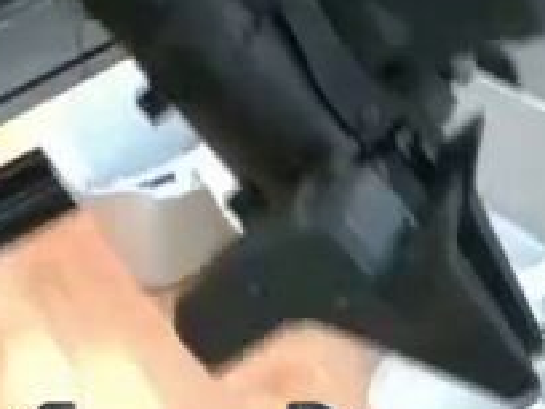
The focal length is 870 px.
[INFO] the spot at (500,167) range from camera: 466 millimeters
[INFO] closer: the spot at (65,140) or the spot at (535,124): the spot at (535,124)
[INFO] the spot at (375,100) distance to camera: 248 millimeters
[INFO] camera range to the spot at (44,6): 3451 millimeters
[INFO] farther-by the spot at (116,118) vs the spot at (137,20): 350 millimeters
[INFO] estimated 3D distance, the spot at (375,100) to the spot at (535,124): 199 millimeters
